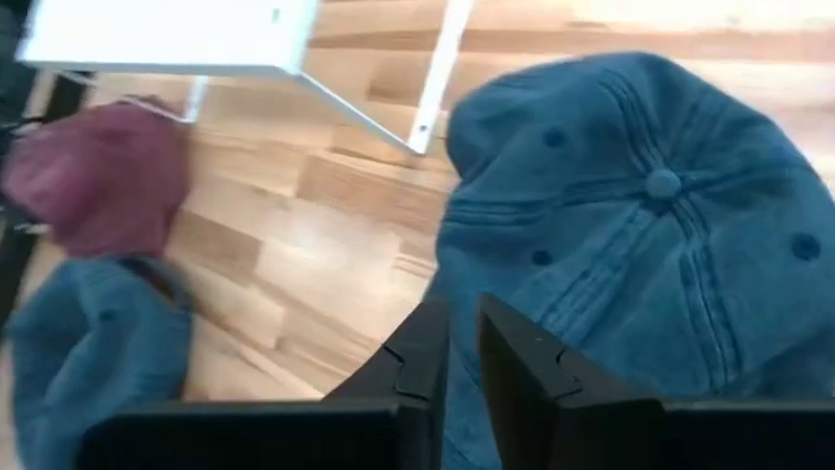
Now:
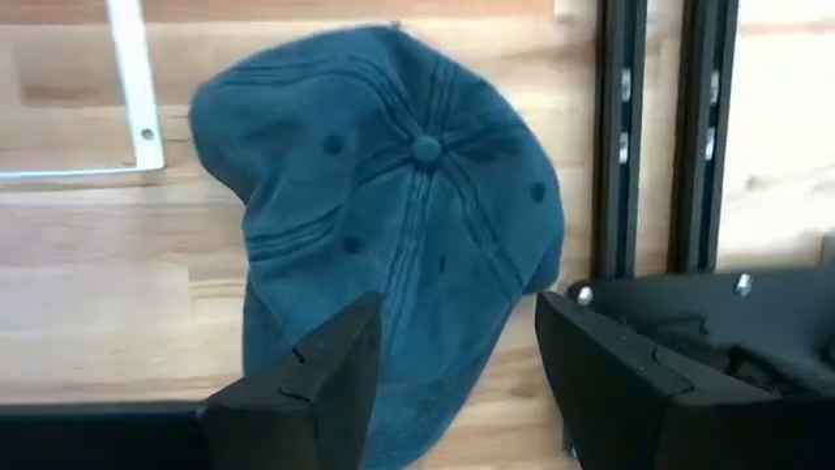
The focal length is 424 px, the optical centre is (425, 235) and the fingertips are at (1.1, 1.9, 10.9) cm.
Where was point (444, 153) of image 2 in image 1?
[683, 192]
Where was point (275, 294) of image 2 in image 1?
[449, 258]
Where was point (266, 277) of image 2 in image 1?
[447, 240]
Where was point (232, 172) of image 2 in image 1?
[461, 148]
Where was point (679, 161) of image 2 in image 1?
out of view
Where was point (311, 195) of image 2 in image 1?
[515, 177]
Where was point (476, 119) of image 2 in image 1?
[738, 156]
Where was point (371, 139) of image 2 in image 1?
[601, 162]
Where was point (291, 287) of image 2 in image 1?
[464, 261]
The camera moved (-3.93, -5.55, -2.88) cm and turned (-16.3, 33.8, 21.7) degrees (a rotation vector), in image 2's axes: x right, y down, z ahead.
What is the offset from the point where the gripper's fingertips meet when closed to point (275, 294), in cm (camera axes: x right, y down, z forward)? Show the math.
In image 1: (449, 258)
Lens distortion: small
Corrected for the turn = (449, 258) rotated by (16.3, -33.8, -21.7) degrees = (159, 171)
Shift in y = 171 - 294 = -123 px
Pixels from centre = 171 - 235 = -64 px
Depth = (focal length × move down - pixels from centre × move ahead) / shift = (424 × (-5.55) - (-64) × (-2.88)) / (-123) = (-2353.2 - 184.32) / (-123) = -2537.52 / (-123) = 20.6 cm
Right of the camera = (x - centre x) × depth / focal length = (275 - 425) × 20.6 / 424 = -7.3 cm
Down from the camera = (y - centre y) × depth / focal length = (294 - 235) × 20.6 / 424 = 2.9 cm
From the fingertips = (right, down, depth) - fingertips = (-7.3, 2.9, 20.6) - (1.1, 1.9, 10.9) = (-8.4, 1.0, 9.7) cm
Between the fingers? no
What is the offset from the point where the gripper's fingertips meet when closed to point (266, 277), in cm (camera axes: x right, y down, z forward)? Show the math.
In image 1: (447, 240)
Lens distortion: small
Corrected for the turn = (447, 240) rotated by (16.3, -33.8, -21.7) degrees = (146, 151)
Shift in y = 151 - 277 = -126 px
Pixels from centre = 151 - 235 = -84 px
Depth = (focal length × move down - pixels from centre × move ahead) / shift = (424 × (-5.55) - (-84) × (-2.88)) / (-126) = (-2353.2 - 241.92) / (-126) = -2595.12 / (-126) = 20.6 cm
Right of the camera = (x - centre x) × depth / focal length = (266 - 425) × 20.6 / 424 = -7.7 cm
Down from the camera = (y - centre y) × depth / focal length = (277 - 235) × 20.6 / 424 = 2.0 cm
From the fingertips = (right, down, depth) - fingertips = (-7.7, 2.0, 20.6) - (1.1, 1.9, 10.9) = (-8.8, 0.1, 9.7) cm
Between the fingers? no
